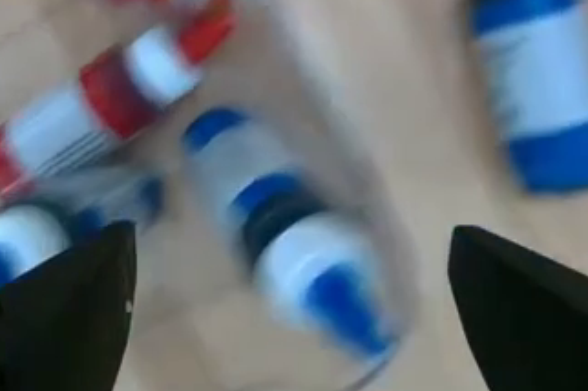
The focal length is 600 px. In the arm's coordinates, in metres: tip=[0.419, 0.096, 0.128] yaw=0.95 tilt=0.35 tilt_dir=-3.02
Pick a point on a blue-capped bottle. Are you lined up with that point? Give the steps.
Blue-capped bottle: at (528, 19)
Spot straight below the gripper: (348, 161)
Gap right in the picture: about 0.058 m
Gap up in the picture: about 0.051 m
Picture right, in the arm's axes = (cos(yaw), sin(yaw)) = (cos(0.95), sin(0.95)) = (0.582, 0.813)
Picture up, in the arm's axes = (-sin(yaw), cos(yaw)) = (-0.813, 0.582)
Move = gap right * picture right + gap up * picture up = 0.058 * (0.582, 0.813) + 0.051 * (-0.813, 0.582) = (-0.008, 0.077) m
Target = tip + move = (0.419, 0.096) + (-0.008, 0.077) = (0.411, 0.173) m
Distance to move = sqrt((-0.008)^2 + 0.077^2) = 0.077 m
Lined up (within 0.02 m)? 0.077 >= 0.02, so no
